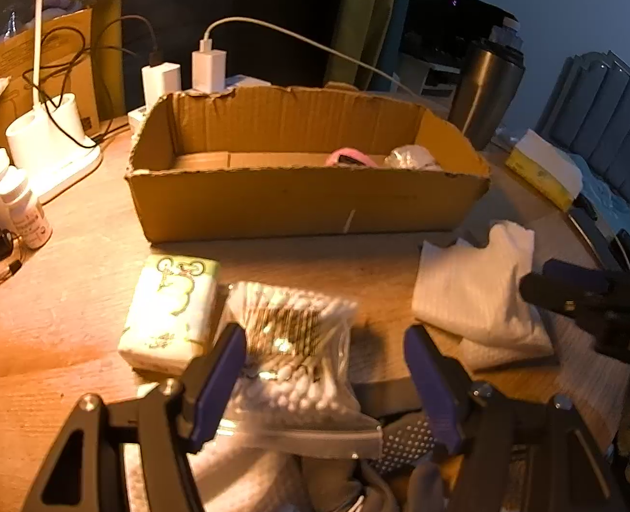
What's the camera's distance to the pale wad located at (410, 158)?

23.7 centimeters

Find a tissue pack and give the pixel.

(171, 311)

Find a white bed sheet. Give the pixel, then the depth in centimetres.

not in frame

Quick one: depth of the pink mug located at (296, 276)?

no pink mug in view

